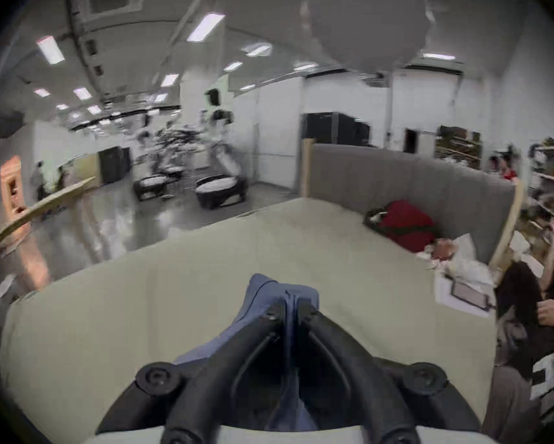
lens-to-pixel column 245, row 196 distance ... 8.2 feet
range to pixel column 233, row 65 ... 18.1 feet
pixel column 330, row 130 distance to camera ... 11.8 feet
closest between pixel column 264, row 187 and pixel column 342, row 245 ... pixel column 342, row 245
